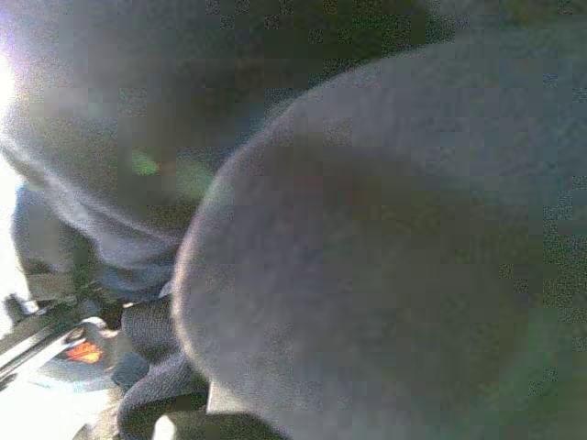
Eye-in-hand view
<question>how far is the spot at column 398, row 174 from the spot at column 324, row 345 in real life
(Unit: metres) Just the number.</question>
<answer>0.041</answer>
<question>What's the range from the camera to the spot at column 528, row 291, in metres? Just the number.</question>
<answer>0.074</answer>
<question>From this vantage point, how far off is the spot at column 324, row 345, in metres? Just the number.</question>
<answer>0.074</answer>
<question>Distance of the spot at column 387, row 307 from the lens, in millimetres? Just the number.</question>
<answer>74</answer>
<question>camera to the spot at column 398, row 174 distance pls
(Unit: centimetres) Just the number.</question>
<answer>8.4</answer>
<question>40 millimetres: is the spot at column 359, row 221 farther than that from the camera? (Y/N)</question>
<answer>Y</answer>
